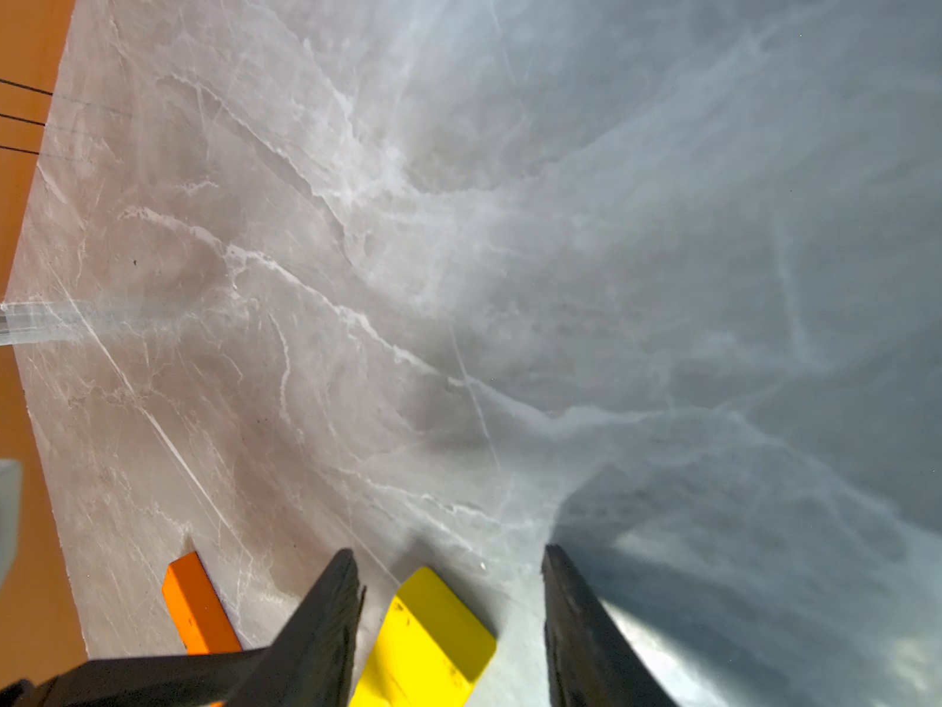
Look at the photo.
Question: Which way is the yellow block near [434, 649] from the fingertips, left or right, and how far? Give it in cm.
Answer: left: 0.5 cm

